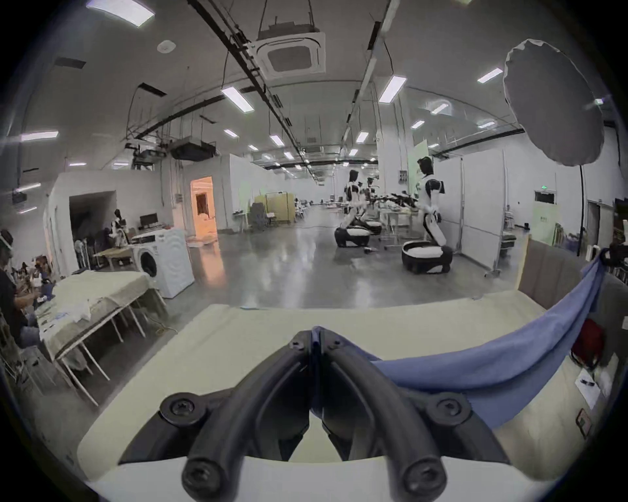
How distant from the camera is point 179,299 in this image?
187.0 cm

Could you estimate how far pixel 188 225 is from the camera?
641.5cm

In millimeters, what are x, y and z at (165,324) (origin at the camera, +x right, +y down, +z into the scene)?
(-1468, 723, 1361)

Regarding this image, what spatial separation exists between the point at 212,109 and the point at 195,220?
4.50 metres

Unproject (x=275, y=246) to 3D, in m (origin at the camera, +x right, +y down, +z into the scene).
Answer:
(-0.892, -0.112, 4.244)

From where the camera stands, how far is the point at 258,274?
2.67 meters

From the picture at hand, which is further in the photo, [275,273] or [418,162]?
[275,273]

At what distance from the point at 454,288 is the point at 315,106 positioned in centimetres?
767.0

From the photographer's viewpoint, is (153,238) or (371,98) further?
(371,98)

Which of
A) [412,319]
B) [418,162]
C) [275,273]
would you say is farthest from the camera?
[275,273]

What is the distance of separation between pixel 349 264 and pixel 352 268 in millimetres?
167

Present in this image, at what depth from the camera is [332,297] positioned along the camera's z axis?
1.94 m

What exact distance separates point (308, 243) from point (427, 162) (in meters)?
3.00

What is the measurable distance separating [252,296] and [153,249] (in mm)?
1357

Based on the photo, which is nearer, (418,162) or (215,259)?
(418,162)

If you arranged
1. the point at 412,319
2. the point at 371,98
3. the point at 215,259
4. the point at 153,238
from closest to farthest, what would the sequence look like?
the point at 412,319 < the point at 153,238 < the point at 215,259 < the point at 371,98

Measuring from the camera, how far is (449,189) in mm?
2813

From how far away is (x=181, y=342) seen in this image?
626 millimetres

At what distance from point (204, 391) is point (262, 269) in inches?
98.96

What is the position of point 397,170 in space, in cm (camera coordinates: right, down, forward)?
(255.1, -249.8, 496.7)

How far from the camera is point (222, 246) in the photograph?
179.96 inches

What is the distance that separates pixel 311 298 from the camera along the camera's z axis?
6.374ft

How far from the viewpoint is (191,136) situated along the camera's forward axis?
4.34m
